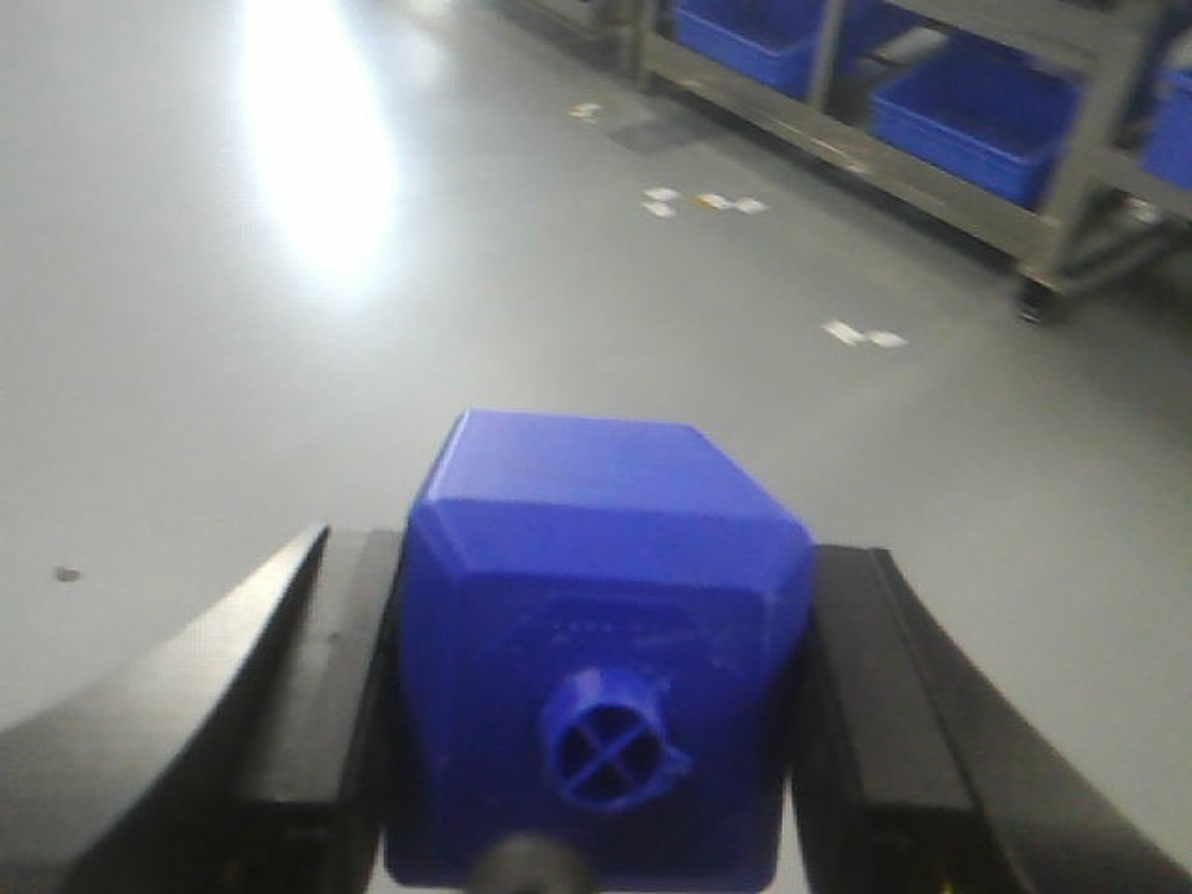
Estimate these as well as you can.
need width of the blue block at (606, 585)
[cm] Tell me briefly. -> About 4.0 cm.
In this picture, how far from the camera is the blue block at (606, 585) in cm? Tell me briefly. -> Maybe 9.0 cm.
